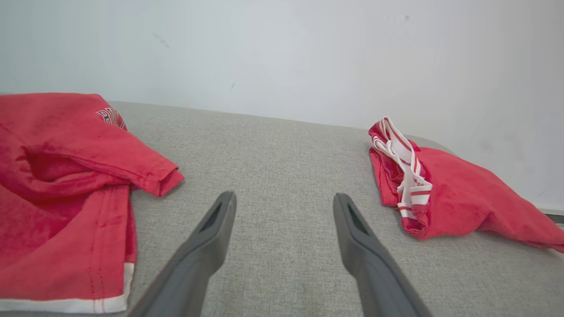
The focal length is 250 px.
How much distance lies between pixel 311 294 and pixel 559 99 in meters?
0.85

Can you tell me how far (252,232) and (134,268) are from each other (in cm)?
8.6

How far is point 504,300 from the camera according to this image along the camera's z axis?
186 millimetres

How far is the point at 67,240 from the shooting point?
15.6cm

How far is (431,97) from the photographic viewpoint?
604 mm

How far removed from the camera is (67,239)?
156mm

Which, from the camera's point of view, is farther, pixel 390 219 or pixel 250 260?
pixel 390 219

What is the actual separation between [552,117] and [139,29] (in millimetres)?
1053

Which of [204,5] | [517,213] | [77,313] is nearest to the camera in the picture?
[77,313]

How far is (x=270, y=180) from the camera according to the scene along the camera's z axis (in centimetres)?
26.0

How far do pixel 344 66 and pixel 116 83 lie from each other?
557mm

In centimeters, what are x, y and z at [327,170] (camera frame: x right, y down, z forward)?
(5.4, 1.4, 29.1)

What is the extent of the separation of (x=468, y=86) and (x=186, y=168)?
2.194 ft

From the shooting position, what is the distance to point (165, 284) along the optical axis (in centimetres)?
6.4

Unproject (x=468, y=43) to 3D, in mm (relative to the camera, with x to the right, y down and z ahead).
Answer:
(419, -259, 538)

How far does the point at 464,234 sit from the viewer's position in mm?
225

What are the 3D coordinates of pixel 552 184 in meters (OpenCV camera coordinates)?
(0.860, 0.083, 0.733)

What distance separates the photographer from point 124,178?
20.6 cm

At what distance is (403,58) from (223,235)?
2.016ft

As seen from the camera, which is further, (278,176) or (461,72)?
(461,72)

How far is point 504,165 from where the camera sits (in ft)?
2.30

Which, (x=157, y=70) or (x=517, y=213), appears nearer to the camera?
(x=517, y=213)

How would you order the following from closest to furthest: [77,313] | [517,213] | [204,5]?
[77,313], [517,213], [204,5]
